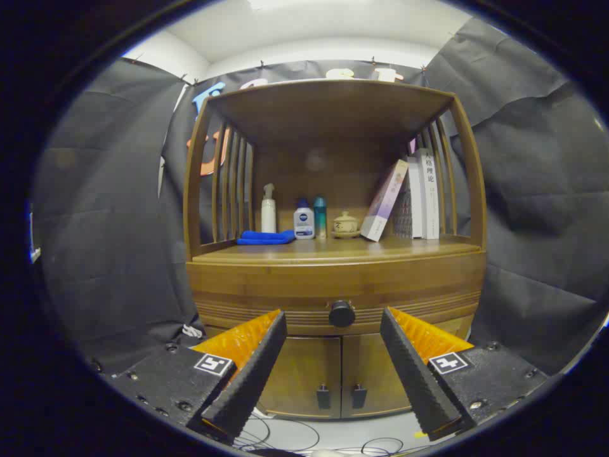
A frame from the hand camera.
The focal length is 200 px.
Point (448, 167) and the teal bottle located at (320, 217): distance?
That's roughly 15.3 inches.
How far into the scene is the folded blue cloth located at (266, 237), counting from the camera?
About 20.1 inches from the camera.
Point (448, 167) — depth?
Somewhere near 13.7 inches.
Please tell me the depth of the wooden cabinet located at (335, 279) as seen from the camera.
Its depth is about 11.3 inches.
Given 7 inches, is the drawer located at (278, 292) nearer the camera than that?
No
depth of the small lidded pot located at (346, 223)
It's about 21.5 inches away.
